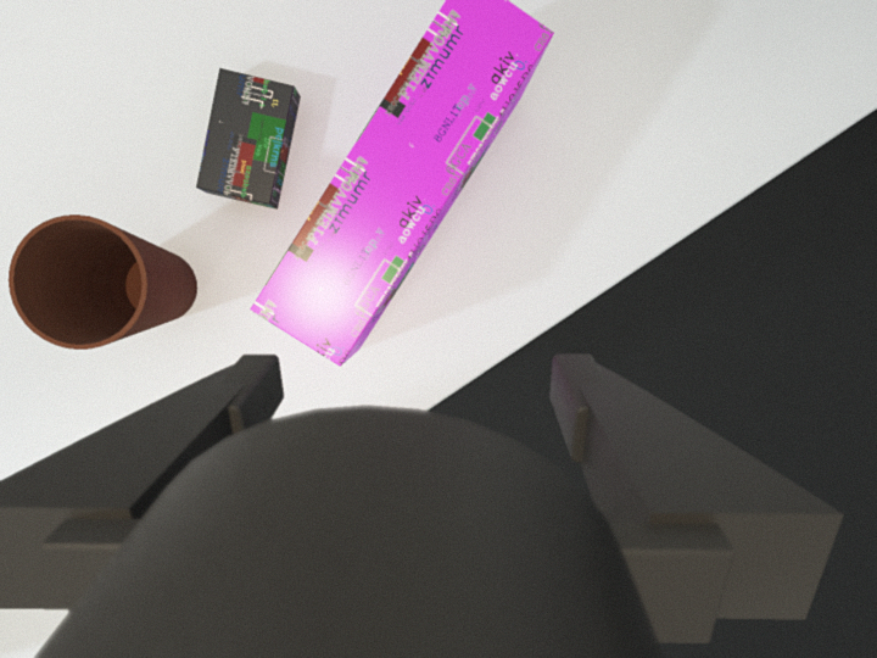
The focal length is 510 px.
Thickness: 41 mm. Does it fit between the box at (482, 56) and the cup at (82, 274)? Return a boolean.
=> True
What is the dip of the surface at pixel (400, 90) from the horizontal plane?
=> 0°.
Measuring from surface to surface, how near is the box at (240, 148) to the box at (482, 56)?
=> 49 mm.
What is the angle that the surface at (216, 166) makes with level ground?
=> 0°.
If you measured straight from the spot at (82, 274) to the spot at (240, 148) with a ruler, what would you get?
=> 138 mm.
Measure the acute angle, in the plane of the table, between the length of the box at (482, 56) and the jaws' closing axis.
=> 57°.
